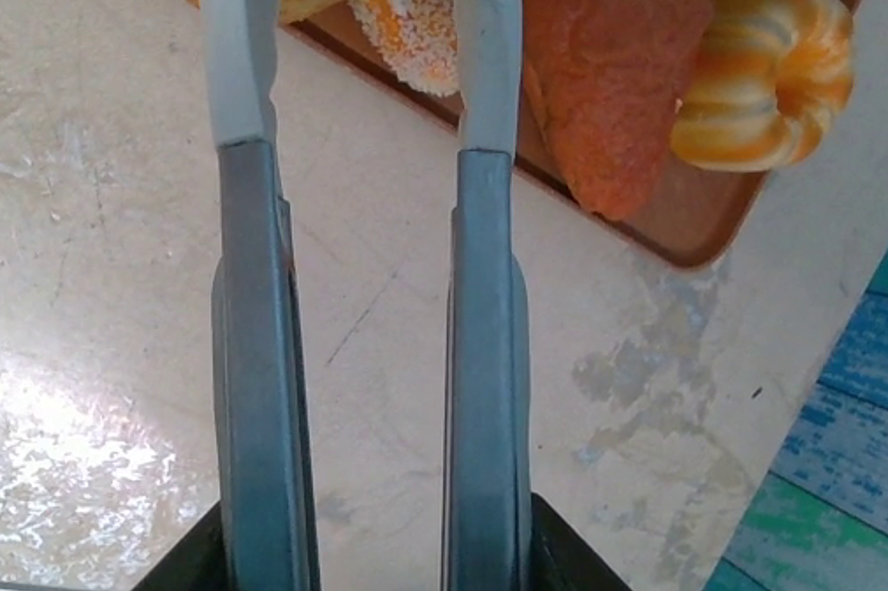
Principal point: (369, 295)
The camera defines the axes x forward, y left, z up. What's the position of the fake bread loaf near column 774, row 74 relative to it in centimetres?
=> [30.5, -18.1, 9.8]
